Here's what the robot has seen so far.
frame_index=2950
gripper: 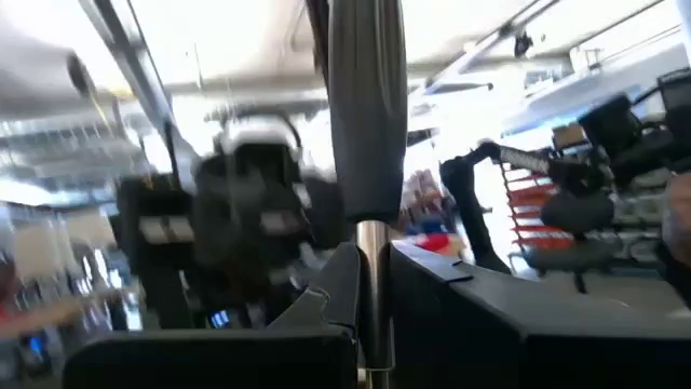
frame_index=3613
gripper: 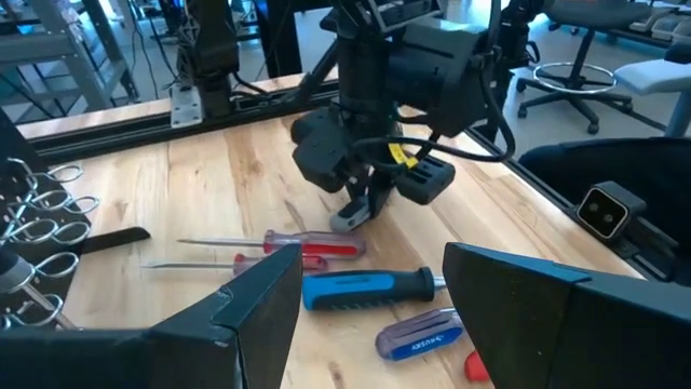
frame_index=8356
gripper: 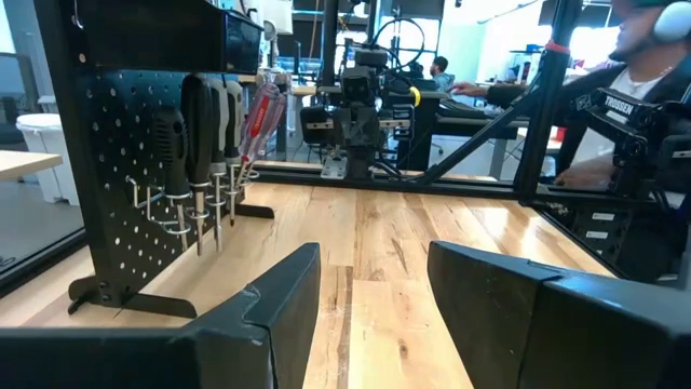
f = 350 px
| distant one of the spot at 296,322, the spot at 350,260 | the spot at 350,260 |
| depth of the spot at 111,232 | 0.30m |
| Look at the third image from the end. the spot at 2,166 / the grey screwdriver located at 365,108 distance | 5.18m |
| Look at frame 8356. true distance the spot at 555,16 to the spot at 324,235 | 0.59m |
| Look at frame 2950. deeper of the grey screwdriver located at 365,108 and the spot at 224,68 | the spot at 224,68 |
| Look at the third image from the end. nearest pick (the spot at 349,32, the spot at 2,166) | the spot at 349,32 |
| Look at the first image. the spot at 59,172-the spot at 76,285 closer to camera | the spot at 76,285 |
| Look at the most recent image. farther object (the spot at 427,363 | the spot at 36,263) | the spot at 36,263 |
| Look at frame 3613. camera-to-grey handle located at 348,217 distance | 0.39m |
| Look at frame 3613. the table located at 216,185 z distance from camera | 0.49m |
